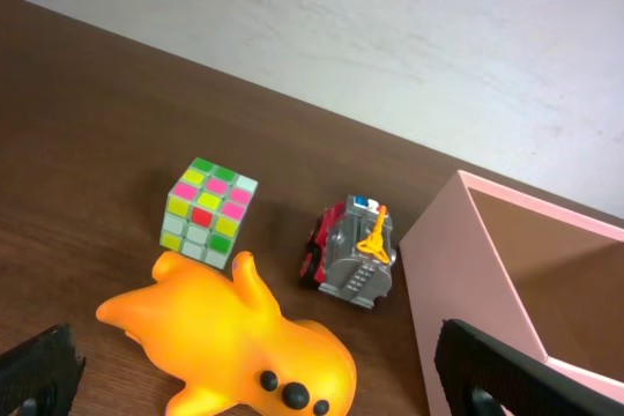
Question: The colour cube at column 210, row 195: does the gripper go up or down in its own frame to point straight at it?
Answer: down

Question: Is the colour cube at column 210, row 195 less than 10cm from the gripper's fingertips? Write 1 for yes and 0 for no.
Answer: 0

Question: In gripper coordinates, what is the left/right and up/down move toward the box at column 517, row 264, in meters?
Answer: right: 0.262 and down: 0.147

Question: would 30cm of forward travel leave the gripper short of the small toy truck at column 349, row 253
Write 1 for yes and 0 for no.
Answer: 0

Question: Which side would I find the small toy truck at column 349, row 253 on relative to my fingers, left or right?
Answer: right

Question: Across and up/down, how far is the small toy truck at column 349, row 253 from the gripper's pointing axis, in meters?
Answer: right: 0.061 and down: 0.072

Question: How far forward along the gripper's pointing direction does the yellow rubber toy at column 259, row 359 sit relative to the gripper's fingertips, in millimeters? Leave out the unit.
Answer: 69

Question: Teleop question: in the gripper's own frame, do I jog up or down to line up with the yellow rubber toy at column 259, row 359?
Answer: down

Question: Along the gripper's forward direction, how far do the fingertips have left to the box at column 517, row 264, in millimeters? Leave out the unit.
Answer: 249

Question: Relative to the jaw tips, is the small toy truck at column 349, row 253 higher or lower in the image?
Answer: higher

